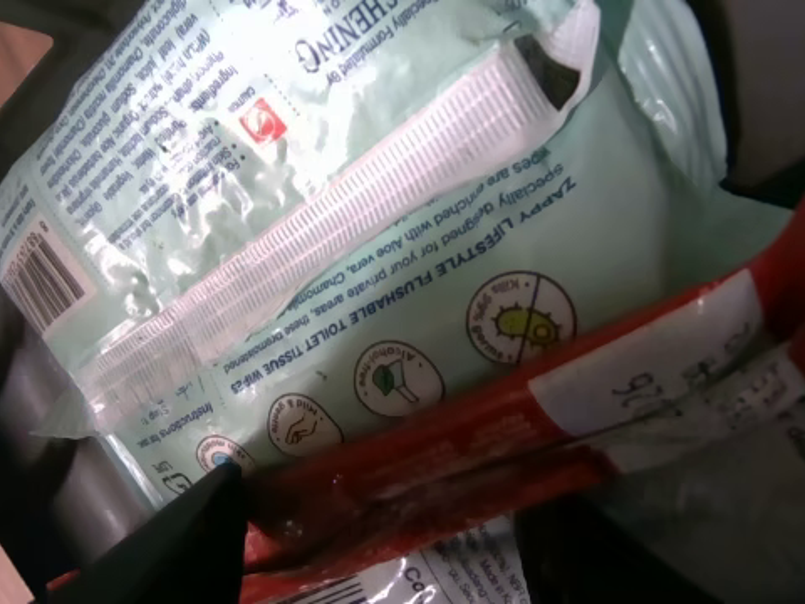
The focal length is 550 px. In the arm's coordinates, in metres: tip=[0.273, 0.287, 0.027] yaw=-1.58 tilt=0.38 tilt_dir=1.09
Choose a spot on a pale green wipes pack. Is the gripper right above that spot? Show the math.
Pale green wipes pack: at (326, 235)
Going straight down, the gripper lands at: (374, 495)
Error right in the picture: about -0.003 m
Error up in the picture: about 0.047 m
Picture right, in the arm's axes = (cos(yaw), sin(yaw)) = (cos(-1.58), sin(-1.58)) = (-0.009, -1.000)
Picture up, in the arm's axes = (-sin(yaw), cos(yaw)) = (1.000, -0.009)
Move = error right * picture right + error up * picture up = -0.003 * (-0.009, -1.000) + 0.047 * (1.000, -0.009) = (0.047, 0.003) m
New position = tip + move = (0.273, 0.287) + (0.047, 0.003) = (0.320, 0.290) m
Length of the move = sqrt(0.047^2 + 0.003^2) = 0.047 m
Lined up (within 0.02 m)? 0.047 >= 0.02, so no
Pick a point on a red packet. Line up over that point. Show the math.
Red packet: at (560, 418)
Going straight down, the gripper lands at: (374, 495)
Error right in the picture: about 0.029 m
Error up in the picture: about 0.028 m
Picture right, in the arm's axes = (cos(yaw), sin(yaw)) = (cos(-1.58), sin(-1.58)) = (-0.009, -1.000)
Picture up, in the arm's axes = (-sin(yaw), cos(yaw)) = (1.000, -0.009)
Move = error right * picture right + error up * picture up = 0.029 * (-0.009, -1.000) + 0.028 * (1.000, -0.009) = (0.028, -0.029) m
New position = tip + move = (0.273, 0.287) + (0.028, -0.029) = (0.301, 0.258) m
Length of the move = sqrt(0.028^2 + (-0.029)^2) = 0.040 m
Lined up before moving (within 0.02 m)? 0.040 >= 0.02, so no
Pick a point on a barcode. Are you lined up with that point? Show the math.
Barcode: at (51, 275)
Going straight down, the gripper lands at: (374, 495)
Error right in the picture: about -0.056 m
Error up in the picture: about 0.036 m
Picture right, in the arm's axes = (cos(yaw), sin(yaw)) = (cos(-1.58), sin(-1.58)) = (-0.009, -1.000)
Picture up, in the arm's axes = (-sin(yaw), cos(yaw)) = (1.000, -0.009)
Move = error right * picture right + error up * picture up = -0.056 * (-0.009, -1.000) + 0.036 * (1.000, -0.009) = (0.037, 0.056) m
New position = tip + move = (0.273, 0.287) + (0.037, 0.056) = (0.310, 0.343) m
Length of the move = sqrt(0.037^2 + 0.056^2) = 0.067 m
Lined up (within 0.02 m)? 0.067 >= 0.02, so no
